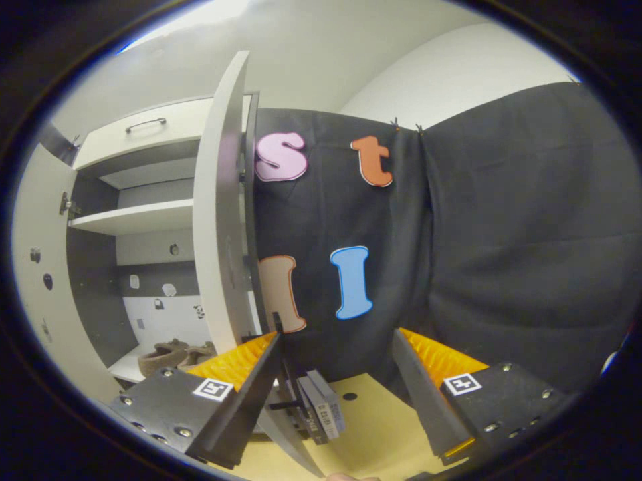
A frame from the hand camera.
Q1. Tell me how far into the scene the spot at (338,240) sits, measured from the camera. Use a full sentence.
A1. The estimated depth of the spot at (338,240) from the camera is 75.9 cm.

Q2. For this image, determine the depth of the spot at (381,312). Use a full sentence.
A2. As far as I can tell, the spot at (381,312) is 79.2 cm from the camera.

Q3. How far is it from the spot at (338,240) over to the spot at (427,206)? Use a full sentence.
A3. Taking depth into account, the spot at (338,240) and the spot at (427,206) are 47.3 cm apart.

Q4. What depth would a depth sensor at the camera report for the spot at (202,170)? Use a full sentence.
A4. The z-distance from the camera to the spot at (202,170) is 12.5 cm.

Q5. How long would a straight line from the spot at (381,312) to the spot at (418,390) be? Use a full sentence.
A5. Taking depth into account, the spot at (381,312) and the spot at (418,390) are 78.2 cm apart.

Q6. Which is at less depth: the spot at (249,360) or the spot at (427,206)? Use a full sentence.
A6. The spot at (249,360) and the spot at (427,206) differ in depth, and the closer of them is the spot at (249,360).

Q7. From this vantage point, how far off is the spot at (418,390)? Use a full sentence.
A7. The distance from the camera to the spot at (418,390) is 7.3 cm.

